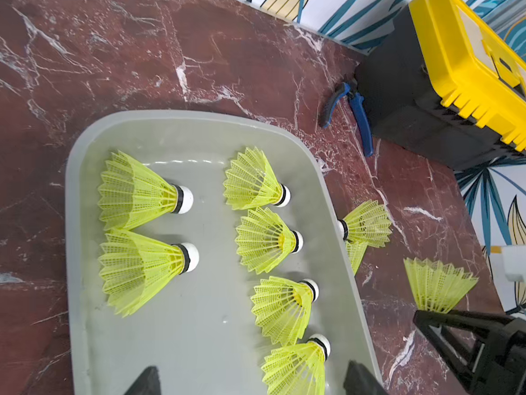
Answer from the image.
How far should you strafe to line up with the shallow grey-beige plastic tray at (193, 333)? 5.6 cm left
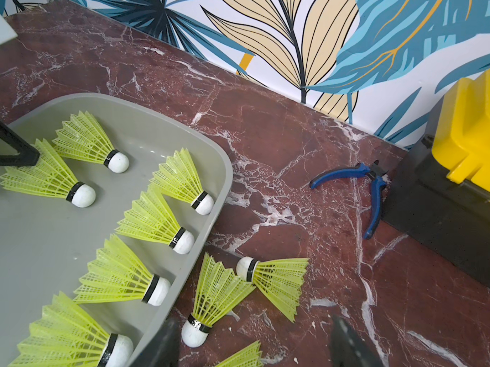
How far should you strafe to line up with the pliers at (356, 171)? 16.5 cm right
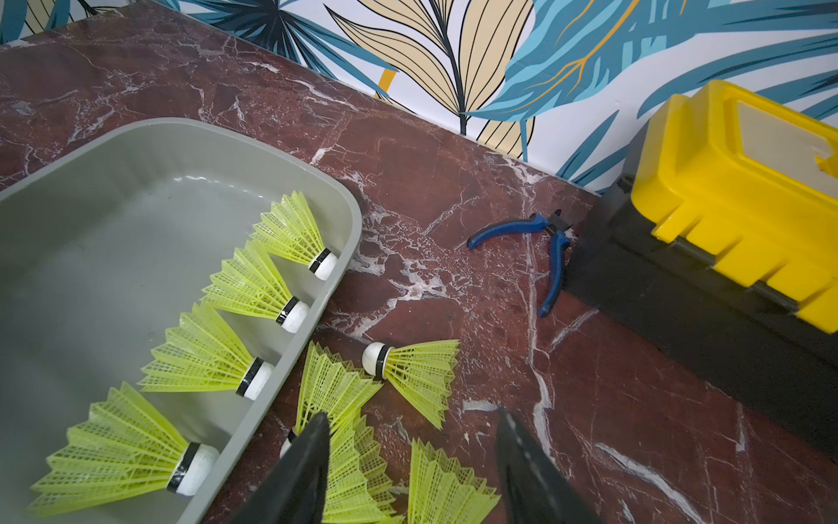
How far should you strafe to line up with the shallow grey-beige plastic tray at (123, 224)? 28.8 cm left
